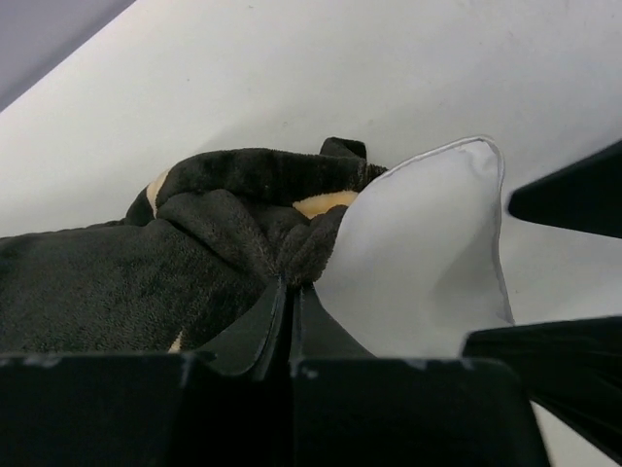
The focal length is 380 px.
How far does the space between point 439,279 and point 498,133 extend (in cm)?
24.4

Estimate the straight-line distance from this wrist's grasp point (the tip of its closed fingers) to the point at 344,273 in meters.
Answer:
0.021

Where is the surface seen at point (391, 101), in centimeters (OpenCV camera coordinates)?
(7.9, -13.0, 36.5)

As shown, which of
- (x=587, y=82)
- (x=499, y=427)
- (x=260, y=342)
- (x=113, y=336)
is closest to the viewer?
(x=499, y=427)

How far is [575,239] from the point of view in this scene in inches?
13.30

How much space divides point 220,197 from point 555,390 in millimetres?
169

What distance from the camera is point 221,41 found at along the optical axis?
1.286ft

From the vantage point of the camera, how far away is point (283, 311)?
104 millimetres

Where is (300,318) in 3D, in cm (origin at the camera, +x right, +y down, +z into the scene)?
(-0.2, 2.1, 9.8)

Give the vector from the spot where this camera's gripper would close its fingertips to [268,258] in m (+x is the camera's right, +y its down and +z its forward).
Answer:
(-0.013, -0.008, 0.021)

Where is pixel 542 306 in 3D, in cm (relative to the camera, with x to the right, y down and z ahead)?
(21.0, 6.2, 33.9)

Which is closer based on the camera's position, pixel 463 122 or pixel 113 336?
pixel 113 336

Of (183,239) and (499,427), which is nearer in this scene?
(499,427)

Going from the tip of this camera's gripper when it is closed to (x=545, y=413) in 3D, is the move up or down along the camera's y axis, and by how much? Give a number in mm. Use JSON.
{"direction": "down", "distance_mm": 139}

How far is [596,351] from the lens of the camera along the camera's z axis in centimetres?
10.2

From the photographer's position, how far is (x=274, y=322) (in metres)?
0.096

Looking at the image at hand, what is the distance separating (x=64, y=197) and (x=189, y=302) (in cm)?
32.7

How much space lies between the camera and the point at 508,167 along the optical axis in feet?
1.143

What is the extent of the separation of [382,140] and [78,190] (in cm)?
32.4

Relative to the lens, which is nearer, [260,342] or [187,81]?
[260,342]

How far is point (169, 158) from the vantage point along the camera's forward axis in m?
0.393

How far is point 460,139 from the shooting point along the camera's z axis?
36.1 centimetres

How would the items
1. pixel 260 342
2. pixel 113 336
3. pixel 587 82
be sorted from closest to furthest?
1. pixel 260 342
2. pixel 113 336
3. pixel 587 82

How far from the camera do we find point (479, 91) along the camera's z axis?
0.355 m

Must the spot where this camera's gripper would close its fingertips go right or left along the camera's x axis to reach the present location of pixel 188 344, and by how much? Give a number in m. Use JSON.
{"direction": "left", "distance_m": 0.046}

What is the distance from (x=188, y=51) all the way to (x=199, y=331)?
0.340 meters
